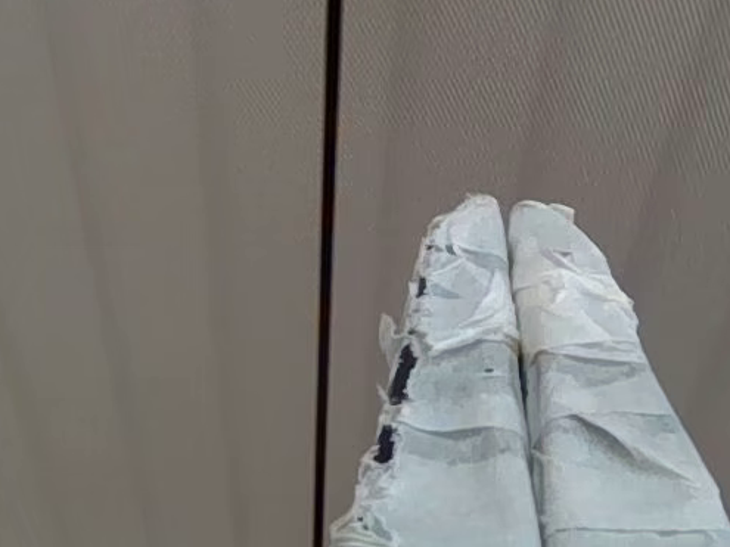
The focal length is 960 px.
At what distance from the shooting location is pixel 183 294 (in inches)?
22.45

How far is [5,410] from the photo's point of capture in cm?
64.7

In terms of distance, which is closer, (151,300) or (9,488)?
(151,300)

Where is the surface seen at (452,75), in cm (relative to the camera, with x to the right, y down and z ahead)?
(4.4, -9.7, 47.0)

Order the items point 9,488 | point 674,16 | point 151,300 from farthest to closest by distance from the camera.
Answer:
1. point 9,488
2. point 151,300
3. point 674,16

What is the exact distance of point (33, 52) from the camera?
1.564 ft

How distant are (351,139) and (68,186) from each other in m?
0.157

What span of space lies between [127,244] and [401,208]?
158mm

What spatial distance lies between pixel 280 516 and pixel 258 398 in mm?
128

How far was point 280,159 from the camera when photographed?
0.507 meters

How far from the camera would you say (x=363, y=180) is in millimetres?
512

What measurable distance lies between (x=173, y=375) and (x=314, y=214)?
161 mm

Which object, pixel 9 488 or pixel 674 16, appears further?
pixel 9 488

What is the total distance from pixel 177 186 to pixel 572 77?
0.217m

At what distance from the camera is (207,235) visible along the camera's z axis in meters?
0.542

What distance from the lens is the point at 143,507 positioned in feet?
2.326

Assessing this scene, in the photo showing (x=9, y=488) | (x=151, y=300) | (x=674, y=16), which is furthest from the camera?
(x=9, y=488)

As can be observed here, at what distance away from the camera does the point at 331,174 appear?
1.674 feet

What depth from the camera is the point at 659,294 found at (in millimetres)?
548

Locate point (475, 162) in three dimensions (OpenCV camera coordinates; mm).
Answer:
(59, -58, 501)

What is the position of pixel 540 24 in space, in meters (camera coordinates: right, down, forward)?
(0.084, -0.118, 0.451)

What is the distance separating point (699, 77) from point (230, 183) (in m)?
0.248
